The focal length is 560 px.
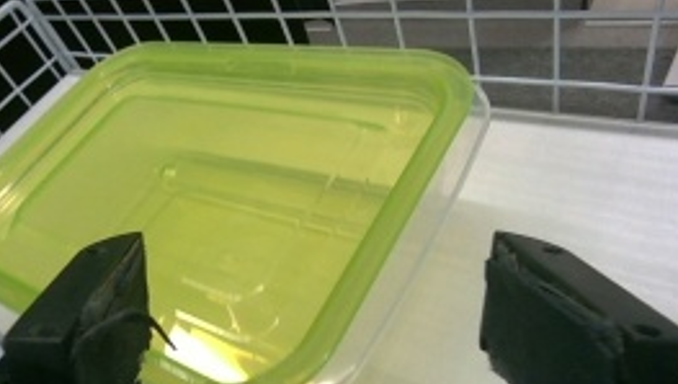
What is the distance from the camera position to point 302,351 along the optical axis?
101mm

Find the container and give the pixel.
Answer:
(225, 207)

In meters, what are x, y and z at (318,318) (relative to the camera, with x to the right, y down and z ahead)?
(-0.004, 0.024, 0.106)

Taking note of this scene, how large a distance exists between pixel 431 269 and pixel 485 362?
0.107 ft

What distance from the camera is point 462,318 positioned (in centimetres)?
15.5

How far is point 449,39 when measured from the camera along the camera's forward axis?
1753 millimetres

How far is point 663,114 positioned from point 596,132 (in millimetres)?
1288

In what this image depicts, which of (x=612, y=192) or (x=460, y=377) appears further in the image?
(x=612, y=192)

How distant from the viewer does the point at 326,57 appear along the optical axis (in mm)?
180

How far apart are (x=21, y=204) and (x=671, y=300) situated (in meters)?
0.203

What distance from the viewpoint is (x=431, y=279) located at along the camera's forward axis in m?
0.166

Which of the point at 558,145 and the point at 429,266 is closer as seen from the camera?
the point at 429,266

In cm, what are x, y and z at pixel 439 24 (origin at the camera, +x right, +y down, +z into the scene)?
(30.1, -51.3, 182.5)

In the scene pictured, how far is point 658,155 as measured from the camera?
0.177 metres

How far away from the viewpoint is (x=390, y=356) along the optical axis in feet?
0.499

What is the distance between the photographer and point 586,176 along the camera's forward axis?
0.178m

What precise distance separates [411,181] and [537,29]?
168.5cm

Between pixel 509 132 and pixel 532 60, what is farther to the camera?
pixel 532 60
